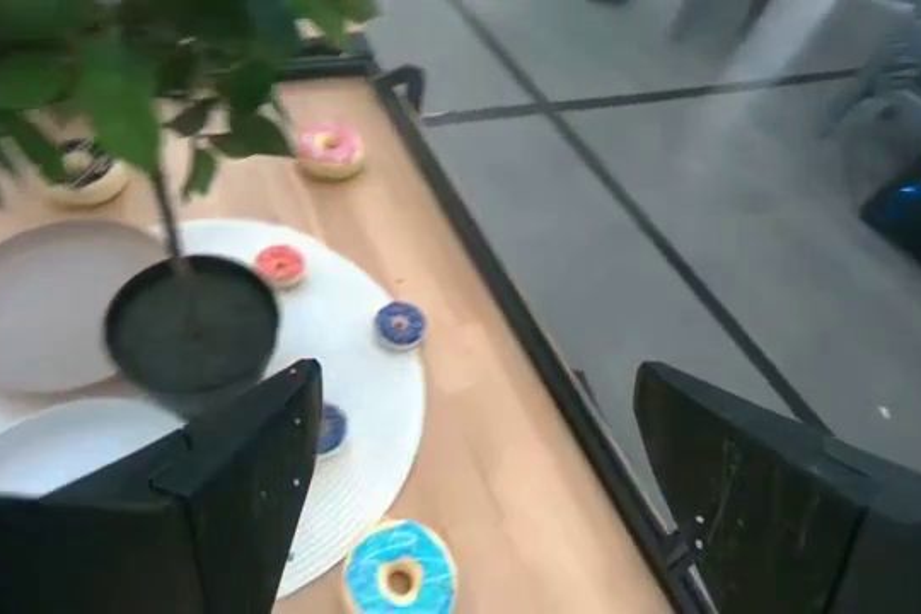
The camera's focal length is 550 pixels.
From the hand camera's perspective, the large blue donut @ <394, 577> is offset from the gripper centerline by 10.3 inches down.
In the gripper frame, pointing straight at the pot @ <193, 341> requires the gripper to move down.
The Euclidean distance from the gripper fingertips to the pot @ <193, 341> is 13.3 inches.
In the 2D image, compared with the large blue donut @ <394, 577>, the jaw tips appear higher.
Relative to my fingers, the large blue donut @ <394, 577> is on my left.
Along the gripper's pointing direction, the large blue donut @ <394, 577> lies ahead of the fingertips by 7.9 inches.
